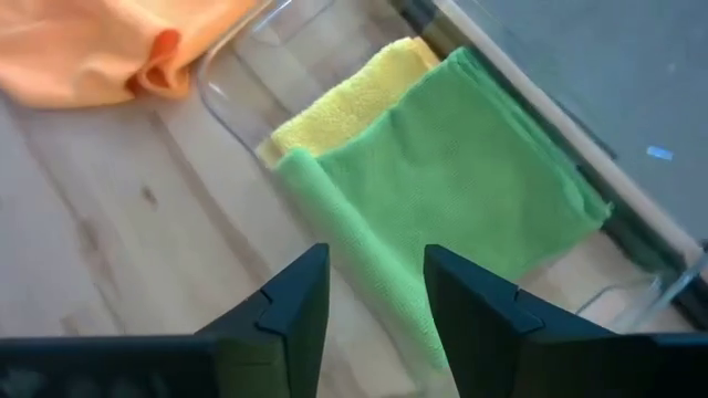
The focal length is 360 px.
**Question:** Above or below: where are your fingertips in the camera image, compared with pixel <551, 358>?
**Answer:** above

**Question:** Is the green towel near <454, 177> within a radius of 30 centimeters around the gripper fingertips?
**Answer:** yes

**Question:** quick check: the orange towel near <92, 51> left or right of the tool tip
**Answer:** left

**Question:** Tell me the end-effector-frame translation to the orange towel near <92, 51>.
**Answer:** left: 25.7 centimeters; up: 6.7 centimeters; forward: 26.7 centimeters

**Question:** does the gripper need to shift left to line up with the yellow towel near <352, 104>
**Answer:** yes

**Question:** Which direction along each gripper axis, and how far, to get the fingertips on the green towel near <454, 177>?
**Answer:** right: 6.1 centimeters; down: 2.0 centimeters; forward: 14.6 centimeters

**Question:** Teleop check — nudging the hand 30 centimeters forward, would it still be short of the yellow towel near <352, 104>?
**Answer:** no

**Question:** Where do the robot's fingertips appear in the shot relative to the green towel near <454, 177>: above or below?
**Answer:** below

